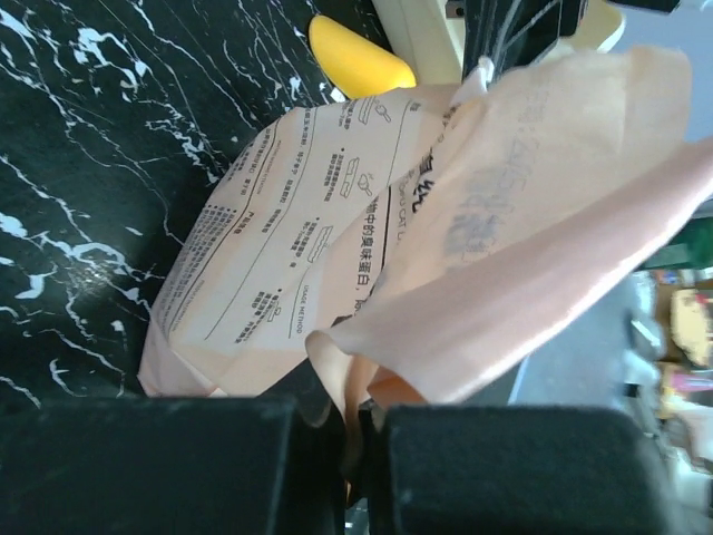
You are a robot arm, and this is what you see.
> In this picture, how far from the camera is the yellow scoop?
(A) 387 mm
(B) 188 mm
A
